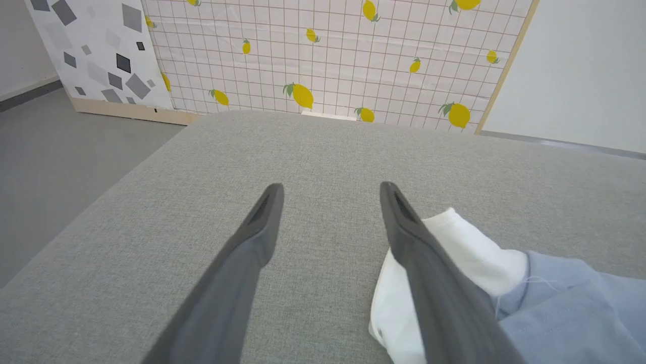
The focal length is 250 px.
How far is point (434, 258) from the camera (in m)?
0.07
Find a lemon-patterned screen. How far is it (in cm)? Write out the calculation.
Pixel: (328, 55)
Edges: (159, 65), (504, 65)
Apparent size = 504 - 159 = 345 px
True size ~ 125.1 cm
Depth = focal length * true size / apparent size = 250 * 125.1 / 345 = 90.7 cm
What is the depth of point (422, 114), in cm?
92.0
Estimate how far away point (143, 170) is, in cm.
32.3
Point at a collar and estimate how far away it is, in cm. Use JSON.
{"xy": [470, 247], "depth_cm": 17.4}
